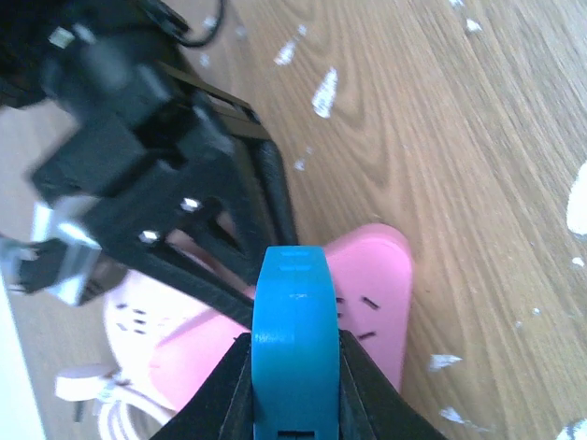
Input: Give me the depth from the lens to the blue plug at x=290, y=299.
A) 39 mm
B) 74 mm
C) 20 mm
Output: B) 74 mm
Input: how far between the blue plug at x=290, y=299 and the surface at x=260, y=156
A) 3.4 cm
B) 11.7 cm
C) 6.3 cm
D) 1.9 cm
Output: B) 11.7 cm
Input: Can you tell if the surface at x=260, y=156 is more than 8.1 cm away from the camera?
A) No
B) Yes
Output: B) Yes
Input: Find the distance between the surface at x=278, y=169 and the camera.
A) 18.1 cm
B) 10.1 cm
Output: A) 18.1 cm
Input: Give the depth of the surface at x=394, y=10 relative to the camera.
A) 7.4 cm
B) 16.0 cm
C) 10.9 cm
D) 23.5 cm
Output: B) 16.0 cm
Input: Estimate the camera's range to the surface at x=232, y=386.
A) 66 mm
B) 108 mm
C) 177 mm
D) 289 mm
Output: A) 66 mm
